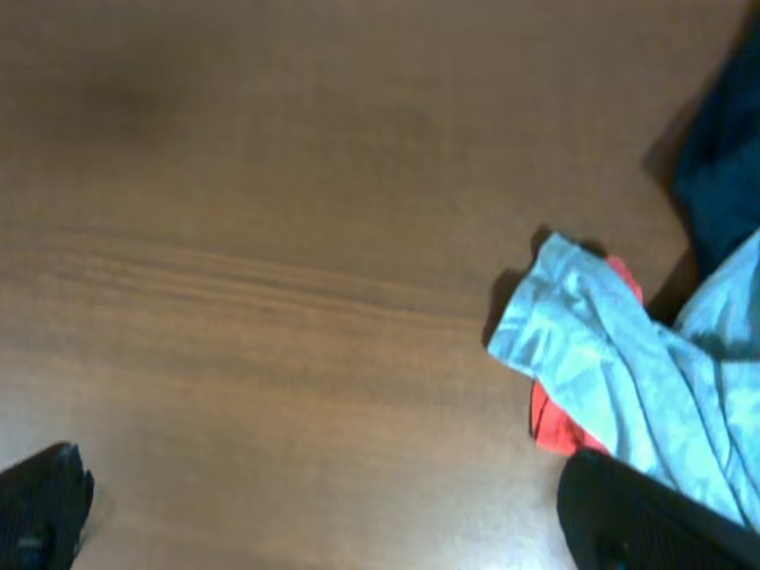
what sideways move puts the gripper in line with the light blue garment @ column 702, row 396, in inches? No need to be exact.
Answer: Right 9 inches.
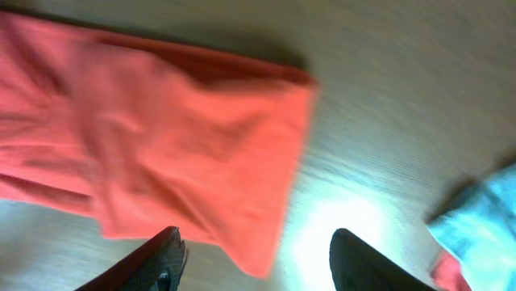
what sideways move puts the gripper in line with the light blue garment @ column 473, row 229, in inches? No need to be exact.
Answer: Right 8 inches.
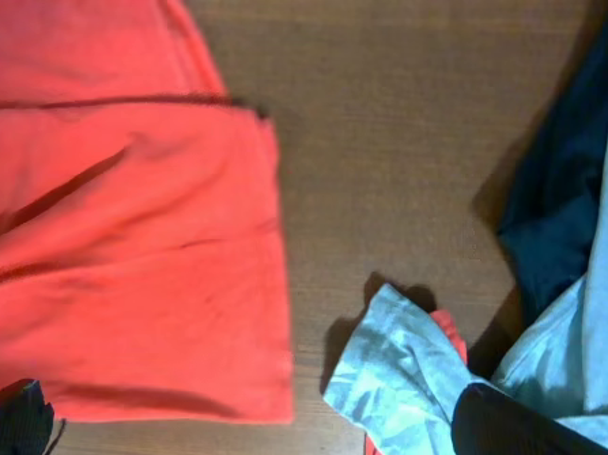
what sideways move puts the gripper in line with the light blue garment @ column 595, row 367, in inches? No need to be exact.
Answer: Right 9 inches.
